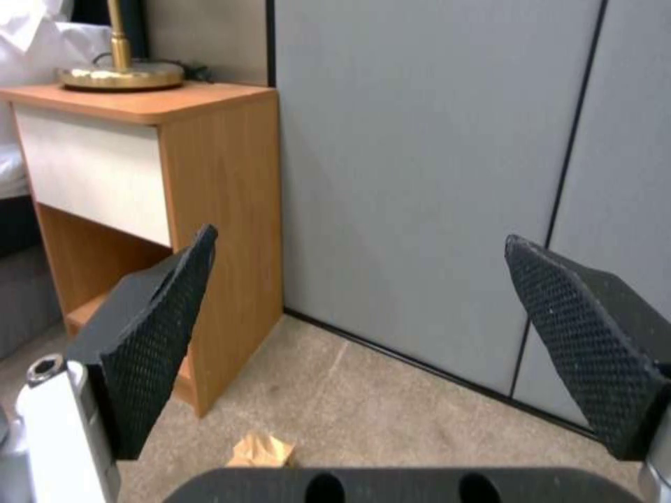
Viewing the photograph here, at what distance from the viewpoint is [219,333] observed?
68.1cm

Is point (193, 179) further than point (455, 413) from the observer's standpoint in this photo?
No

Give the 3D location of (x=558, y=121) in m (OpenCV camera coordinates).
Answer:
(0.353, -0.159, 0.535)

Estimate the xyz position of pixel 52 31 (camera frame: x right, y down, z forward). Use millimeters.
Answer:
(-581, -344, 690)

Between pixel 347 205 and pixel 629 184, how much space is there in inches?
18.99

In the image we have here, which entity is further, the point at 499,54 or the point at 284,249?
the point at 284,249

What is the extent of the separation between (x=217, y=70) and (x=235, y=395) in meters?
0.563

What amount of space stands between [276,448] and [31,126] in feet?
2.014

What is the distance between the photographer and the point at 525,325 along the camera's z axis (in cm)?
64.7

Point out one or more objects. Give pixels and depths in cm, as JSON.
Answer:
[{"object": "scrap", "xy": [262, 450], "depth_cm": 54.9}]

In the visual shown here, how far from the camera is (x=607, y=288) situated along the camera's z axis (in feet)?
0.272

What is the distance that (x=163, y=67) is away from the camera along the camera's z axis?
69.1cm

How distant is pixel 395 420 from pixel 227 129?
0.519 metres

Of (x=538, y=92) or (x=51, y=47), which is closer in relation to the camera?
(x=538, y=92)

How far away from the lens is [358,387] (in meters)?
0.731

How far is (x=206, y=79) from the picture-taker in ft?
2.668

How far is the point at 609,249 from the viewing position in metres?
0.549

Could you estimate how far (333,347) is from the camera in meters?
0.824
